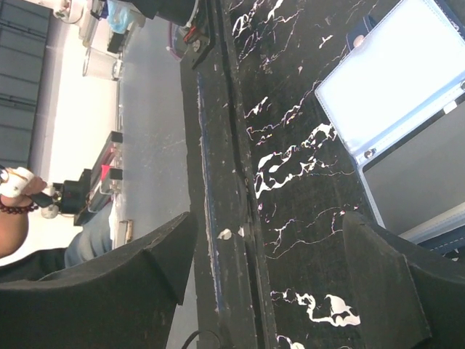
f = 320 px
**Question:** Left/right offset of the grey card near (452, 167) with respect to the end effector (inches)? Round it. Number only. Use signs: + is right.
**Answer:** 4

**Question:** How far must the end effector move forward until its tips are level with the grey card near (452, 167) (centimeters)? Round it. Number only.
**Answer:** 3

